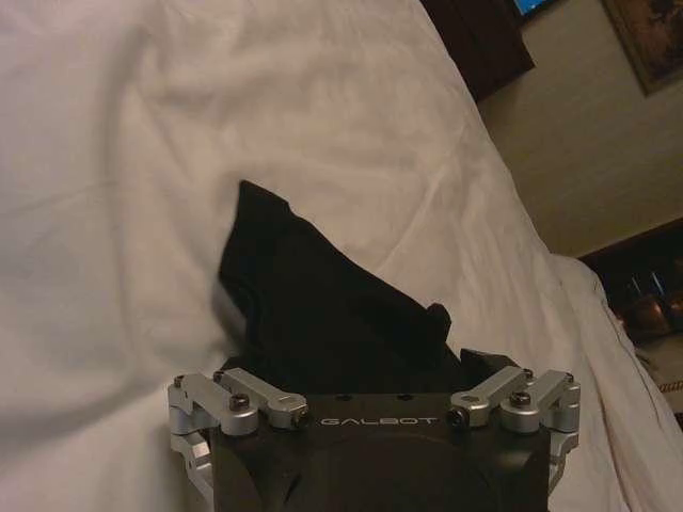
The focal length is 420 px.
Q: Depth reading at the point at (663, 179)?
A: 2.917 m
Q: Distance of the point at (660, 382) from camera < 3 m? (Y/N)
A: Y
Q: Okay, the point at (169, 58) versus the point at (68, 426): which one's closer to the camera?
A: the point at (68, 426)
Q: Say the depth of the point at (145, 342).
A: 0.159 m
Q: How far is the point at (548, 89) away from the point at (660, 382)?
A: 1.972 m
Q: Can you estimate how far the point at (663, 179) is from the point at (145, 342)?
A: 3.647 m
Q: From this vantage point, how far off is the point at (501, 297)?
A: 0.602 m
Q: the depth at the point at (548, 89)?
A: 2.876 m
